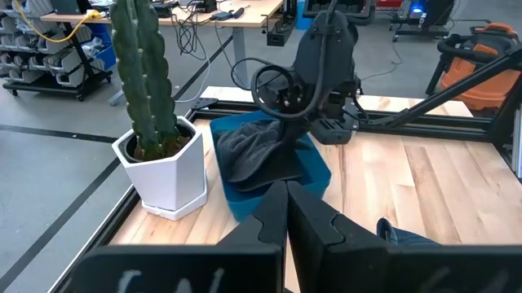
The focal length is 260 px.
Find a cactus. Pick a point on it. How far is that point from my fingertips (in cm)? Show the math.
Where the fingertips would meet: at (287, 195), depth ~ 11.0 cm
Cactus: at (139, 41), depth ~ 32.1 cm
Forward = object depth - fingertip depth = 32.1 - 11.0 = 21.1 cm
Right of the fingertips ~ -16.2 cm
Down from the fingertips ~ -15.1 cm
Total distance = sqrt(forward**2 + right**2 + down**2) = sqrt(21.1**2 + (-16.2)**2 + (-15.1)**2) = 30.6 cm
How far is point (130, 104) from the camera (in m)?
0.37
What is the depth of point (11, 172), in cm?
198.1
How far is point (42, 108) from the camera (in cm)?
271.5
